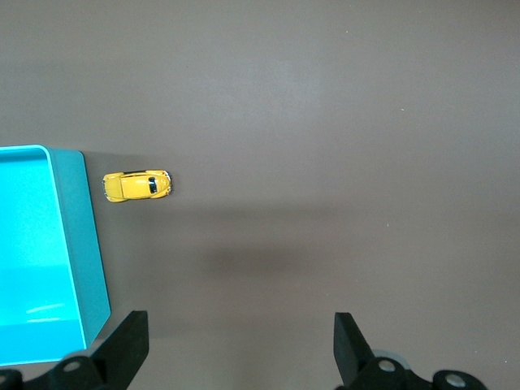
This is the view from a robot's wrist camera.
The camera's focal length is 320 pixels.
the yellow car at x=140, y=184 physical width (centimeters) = 4
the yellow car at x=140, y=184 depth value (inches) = 20
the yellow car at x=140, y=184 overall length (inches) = 4
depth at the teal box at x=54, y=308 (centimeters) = 56
